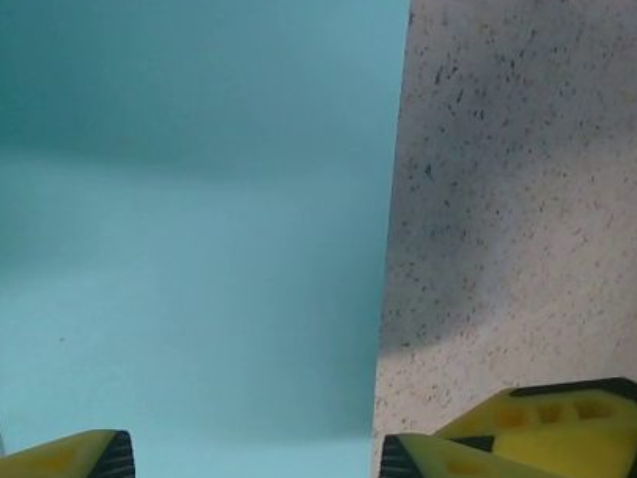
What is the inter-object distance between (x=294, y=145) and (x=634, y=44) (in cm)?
23.7

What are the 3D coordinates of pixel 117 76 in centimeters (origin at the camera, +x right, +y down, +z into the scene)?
(-4.2, -3.4, 12.4)

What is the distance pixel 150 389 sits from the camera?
14.9cm

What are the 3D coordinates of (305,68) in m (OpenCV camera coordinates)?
(-0.003, -0.044, 0.158)

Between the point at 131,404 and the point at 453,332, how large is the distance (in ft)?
0.521

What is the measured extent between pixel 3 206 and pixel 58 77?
28 millimetres

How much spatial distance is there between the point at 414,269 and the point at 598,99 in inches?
5.75

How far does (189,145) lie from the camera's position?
0.140m

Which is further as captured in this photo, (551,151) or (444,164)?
(551,151)

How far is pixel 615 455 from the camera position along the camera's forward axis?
0.601ft

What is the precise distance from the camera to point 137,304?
14.1 centimetres

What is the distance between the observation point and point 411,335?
24.3 centimetres

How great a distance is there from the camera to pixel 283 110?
0.157m

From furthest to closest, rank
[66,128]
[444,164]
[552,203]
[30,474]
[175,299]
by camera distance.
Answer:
[552,203]
[444,164]
[175,299]
[66,128]
[30,474]

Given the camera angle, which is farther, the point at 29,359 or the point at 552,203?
the point at 552,203

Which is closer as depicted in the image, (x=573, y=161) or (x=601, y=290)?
(x=573, y=161)

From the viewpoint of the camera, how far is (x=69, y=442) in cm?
8.0

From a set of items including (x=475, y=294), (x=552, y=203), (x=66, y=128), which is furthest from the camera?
(x=552, y=203)

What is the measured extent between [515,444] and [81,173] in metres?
0.144

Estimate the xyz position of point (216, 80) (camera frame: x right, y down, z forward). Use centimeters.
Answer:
(-2.4, -3.7, 14.1)

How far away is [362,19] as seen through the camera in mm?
168

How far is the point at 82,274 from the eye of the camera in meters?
0.130

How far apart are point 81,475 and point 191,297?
8.1 cm
